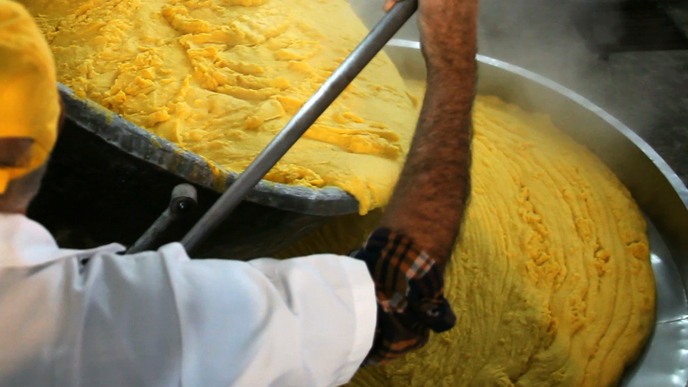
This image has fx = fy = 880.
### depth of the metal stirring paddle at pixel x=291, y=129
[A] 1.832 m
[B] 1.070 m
[B] 1.070 m

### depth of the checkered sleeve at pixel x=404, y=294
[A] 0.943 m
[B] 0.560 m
[A] 0.943 m

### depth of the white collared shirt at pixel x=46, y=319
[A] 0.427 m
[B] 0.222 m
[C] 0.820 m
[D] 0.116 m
[C] 0.820 m

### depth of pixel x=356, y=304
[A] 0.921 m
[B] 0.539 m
[A] 0.921 m

